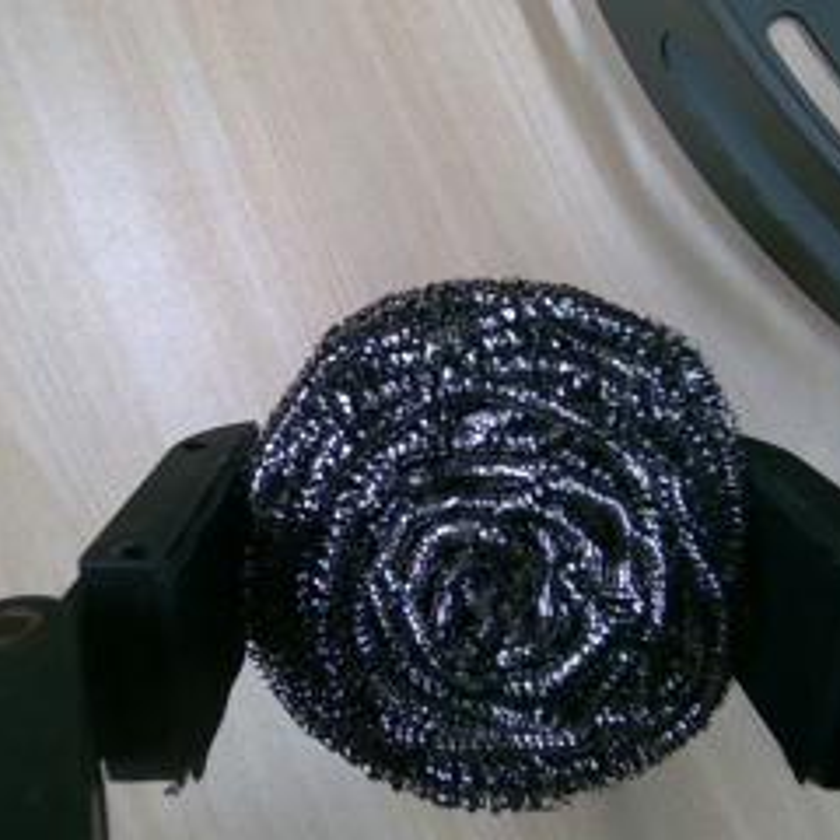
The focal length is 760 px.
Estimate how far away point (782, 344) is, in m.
0.159
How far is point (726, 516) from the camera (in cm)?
6.6
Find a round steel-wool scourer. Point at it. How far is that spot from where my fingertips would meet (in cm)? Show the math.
Where the fingertips would meet: pixel (458, 463), depth ≈ 11.2 cm
Round steel-wool scourer: pixel (498, 463), depth ≈ 6.4 cm
Forward = object depth - fingertip depth = 6.4 - 11.2 = -4.8 cm
Right of the fingertips ≈ 0.0 cm
Down from the fingertips ≈ -0.3 cm
Total distance = √(forward² + right² + down²) = √((-4.8)² + 0.0² + (-0.3)²) = 4.8 cm
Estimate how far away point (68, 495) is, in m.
0.177
